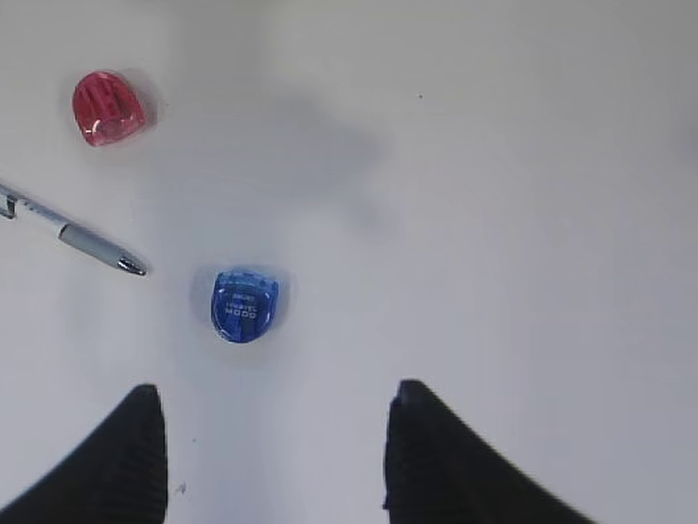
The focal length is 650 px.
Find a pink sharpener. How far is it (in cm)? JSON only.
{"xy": [106, 106], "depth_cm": 38.7}
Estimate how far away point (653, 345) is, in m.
0.367
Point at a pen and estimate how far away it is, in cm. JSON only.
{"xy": [40, 217], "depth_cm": 39.5}
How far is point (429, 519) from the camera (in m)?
0.094
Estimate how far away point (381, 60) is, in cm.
39.0
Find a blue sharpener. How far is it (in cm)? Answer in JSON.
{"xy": [246, 305], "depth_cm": 37.0}
